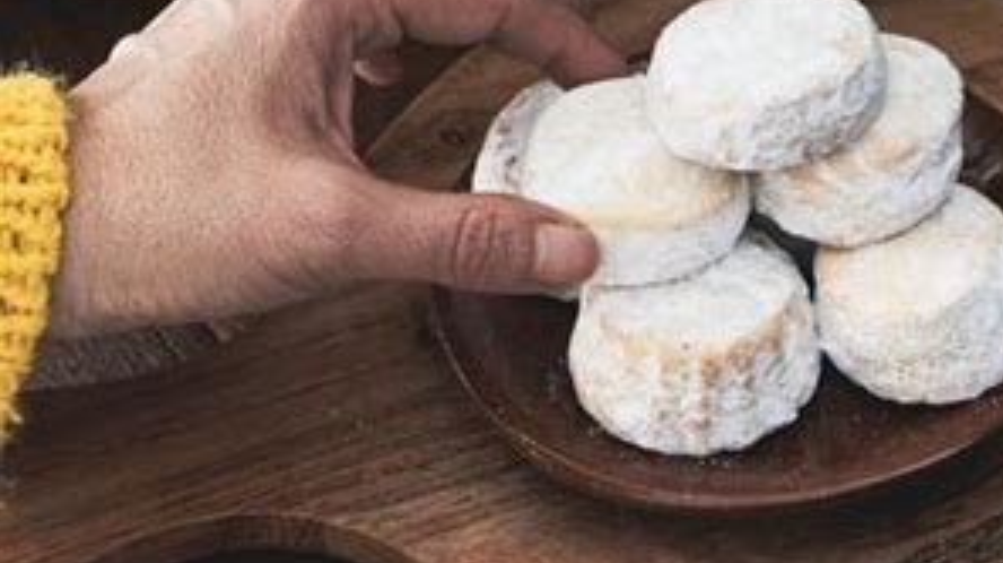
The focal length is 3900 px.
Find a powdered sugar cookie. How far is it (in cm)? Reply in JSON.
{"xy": [625, 184], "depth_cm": 82.9}
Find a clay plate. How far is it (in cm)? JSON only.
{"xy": [835, 412], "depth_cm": 83.8}
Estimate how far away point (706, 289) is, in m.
0.83
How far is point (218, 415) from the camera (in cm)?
85.5
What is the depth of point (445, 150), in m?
0.93
